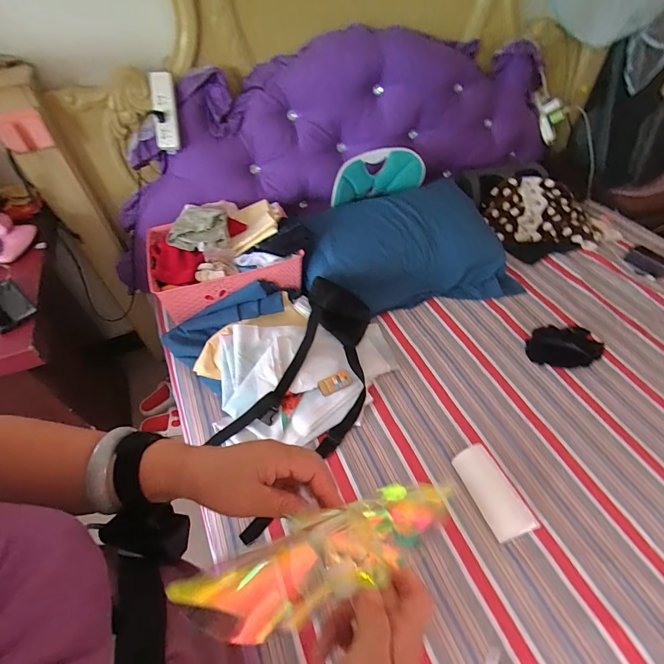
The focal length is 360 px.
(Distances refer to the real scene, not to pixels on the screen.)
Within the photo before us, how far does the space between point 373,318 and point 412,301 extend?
0.154 meters

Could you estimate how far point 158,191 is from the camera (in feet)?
3.681

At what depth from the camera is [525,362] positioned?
0.990 meters

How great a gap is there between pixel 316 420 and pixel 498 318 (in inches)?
24.41

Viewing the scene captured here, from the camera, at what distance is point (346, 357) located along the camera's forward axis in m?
0.957

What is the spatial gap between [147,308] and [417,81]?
1.143 m

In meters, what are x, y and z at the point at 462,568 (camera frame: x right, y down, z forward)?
(0.245, 0.443, 0.678)

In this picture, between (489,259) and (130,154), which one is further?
(489,259)

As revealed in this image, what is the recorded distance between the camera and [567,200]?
1299mm

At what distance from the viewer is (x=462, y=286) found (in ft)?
3.751

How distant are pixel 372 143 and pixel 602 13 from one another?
878 millimetres

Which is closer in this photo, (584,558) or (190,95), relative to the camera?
(584,558)

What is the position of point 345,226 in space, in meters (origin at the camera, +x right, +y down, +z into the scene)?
(0.040, -0.325, 1.109)

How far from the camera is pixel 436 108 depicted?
46.84 inches

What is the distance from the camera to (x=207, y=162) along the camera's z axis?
3.523 ft

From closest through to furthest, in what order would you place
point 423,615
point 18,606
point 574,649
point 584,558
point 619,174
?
point 18,606 → point 423,615 → point 574,649 → point 584,558 → point 619,174

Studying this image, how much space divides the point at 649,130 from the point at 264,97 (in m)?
1.510

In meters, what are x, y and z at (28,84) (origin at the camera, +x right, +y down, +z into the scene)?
(-0.696, -0.568, 0.828)

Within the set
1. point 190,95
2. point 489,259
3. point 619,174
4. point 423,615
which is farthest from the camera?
point 619,174

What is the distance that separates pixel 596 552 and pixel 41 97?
5.202ft

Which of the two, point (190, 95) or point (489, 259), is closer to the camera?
point (190, 95)

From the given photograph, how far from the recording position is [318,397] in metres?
0.887

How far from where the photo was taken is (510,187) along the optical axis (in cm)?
128.1
